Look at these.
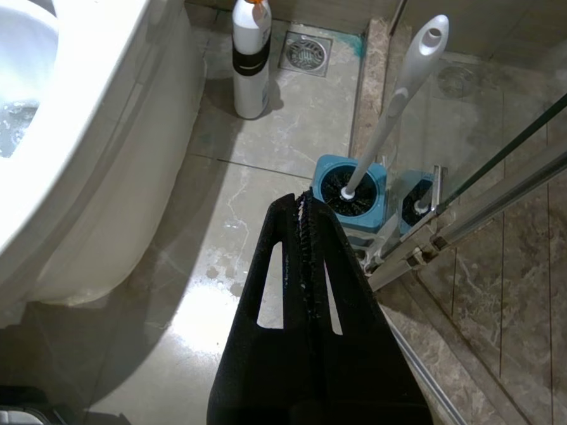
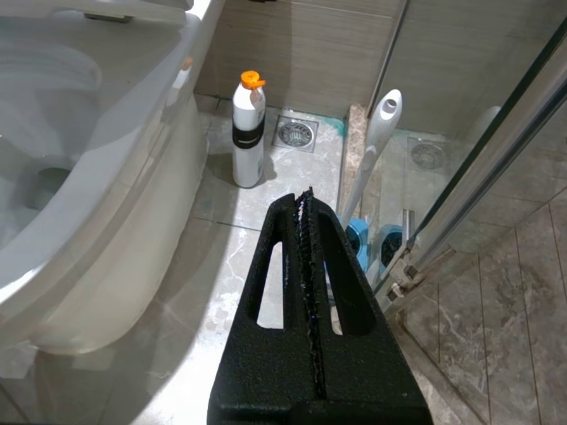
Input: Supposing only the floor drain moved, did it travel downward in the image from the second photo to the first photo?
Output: no
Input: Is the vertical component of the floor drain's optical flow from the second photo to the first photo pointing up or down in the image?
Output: up
